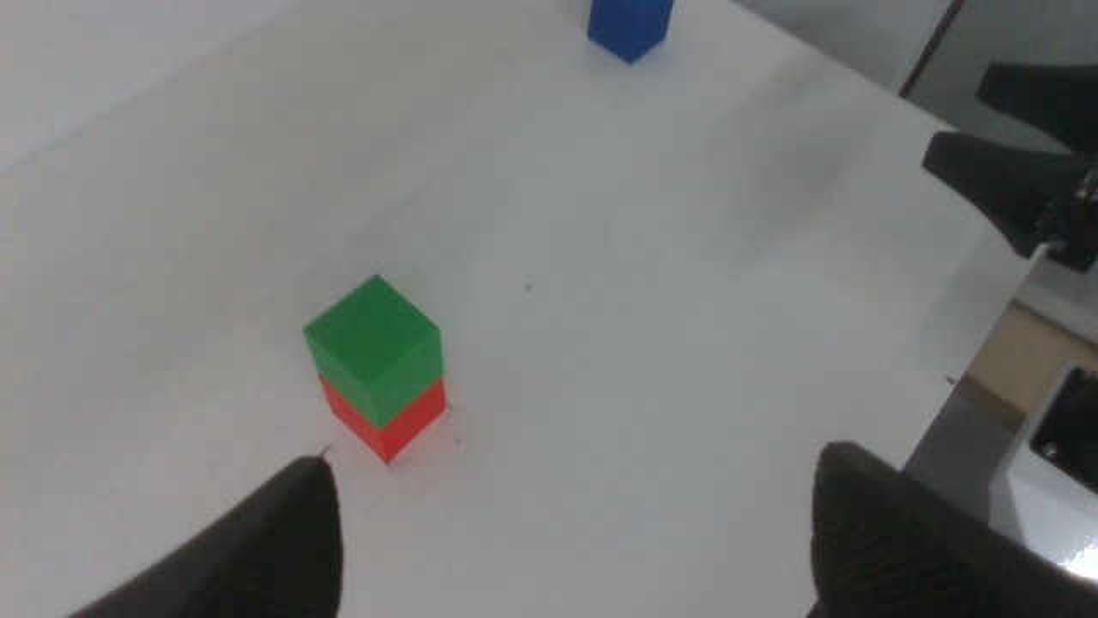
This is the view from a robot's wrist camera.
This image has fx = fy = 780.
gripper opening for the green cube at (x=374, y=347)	69 millimetres.
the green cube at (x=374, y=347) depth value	404 millimetres.
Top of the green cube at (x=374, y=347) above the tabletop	106 millimetres.
